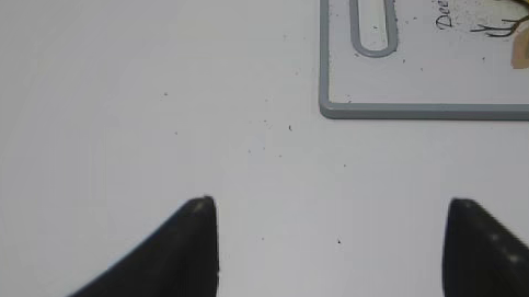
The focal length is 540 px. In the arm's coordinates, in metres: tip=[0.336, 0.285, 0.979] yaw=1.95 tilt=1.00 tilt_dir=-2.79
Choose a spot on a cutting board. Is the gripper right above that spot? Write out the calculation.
Cutting board: at (467, 54)
Spot straight below the gripper: below the picture
Offset right in the picture ≈ 0.127 m
Offset up in the picture ≈ 0.254 m
Picture right, in the arm's axes = (cos(yaw), sin(yaw)) = (cos(1.95), sin(1.95)) = (-0.370, 0.929)
Picture up, in the arm's axes = (-sin(yaw), cos(yaw)) = (-0.929, -0.370)
Move = offset right × picture right + offset up × picture up = 0.127 × (-0.370, 0.929) + 0.254 × (-0.929, -0.370) = (-0.283, 0.024) m
Goal = tip + move = (0.336, 0.285) + (-0.283, 0.024) = (0.053, 0.309) m
Distance to move = √((-0.283)² + 0.024²) = 0.284 m
Lined up (within 0.02 m)? 0.284 ≥ 0.02, so no
